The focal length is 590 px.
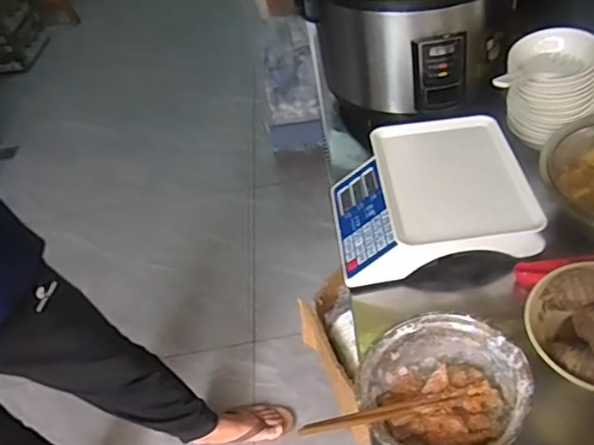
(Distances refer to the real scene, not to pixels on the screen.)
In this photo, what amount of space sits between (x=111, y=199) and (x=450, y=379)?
71.99 inches

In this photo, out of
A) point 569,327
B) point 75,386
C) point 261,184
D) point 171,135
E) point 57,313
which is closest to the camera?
point 569,327

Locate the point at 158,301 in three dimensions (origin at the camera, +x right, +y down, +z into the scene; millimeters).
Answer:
(-416, 251, 1927)

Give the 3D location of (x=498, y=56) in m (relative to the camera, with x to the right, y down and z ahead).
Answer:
(0.368, -0.301, 1.022)

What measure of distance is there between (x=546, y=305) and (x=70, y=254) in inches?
67.72

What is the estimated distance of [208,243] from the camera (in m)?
2.087

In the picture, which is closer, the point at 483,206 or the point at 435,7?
the point at 483,206

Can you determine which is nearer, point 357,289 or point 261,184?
point 357,289

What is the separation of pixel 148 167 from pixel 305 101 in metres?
0.683

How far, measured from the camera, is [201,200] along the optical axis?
225.2 centimetres

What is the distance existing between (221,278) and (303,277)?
28.0cm

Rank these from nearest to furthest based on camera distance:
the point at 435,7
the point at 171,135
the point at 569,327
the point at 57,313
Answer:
1. the point at 569,327
2. the point at 435,7
3. the point at 57,313
4. the point at 171,135

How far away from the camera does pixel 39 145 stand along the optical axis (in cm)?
271.5

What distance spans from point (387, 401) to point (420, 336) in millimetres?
100

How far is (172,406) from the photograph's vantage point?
1.399 m

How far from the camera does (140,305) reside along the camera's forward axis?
1.934m

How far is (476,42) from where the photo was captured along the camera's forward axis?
39.20 inches

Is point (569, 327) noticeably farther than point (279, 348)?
No

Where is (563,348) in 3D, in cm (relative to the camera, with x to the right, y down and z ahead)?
(31.6, 15.0, 64.6)

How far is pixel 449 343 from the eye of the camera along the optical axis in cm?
73.8

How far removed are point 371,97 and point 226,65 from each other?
1.720 metres

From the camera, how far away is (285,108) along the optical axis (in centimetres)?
228.1

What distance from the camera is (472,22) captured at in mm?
991
